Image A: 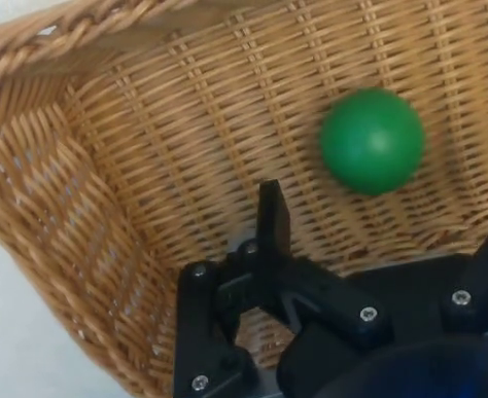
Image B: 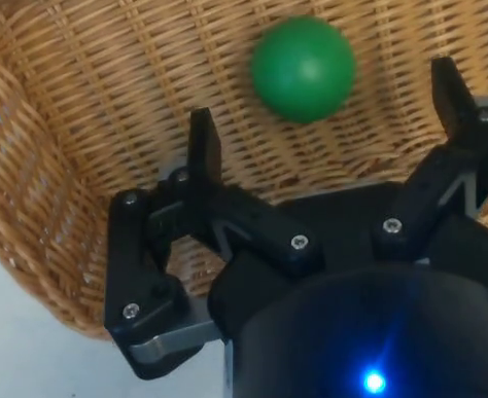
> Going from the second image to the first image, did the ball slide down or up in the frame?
down
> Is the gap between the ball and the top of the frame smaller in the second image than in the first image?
yes
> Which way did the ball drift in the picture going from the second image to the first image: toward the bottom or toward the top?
toward the bottom
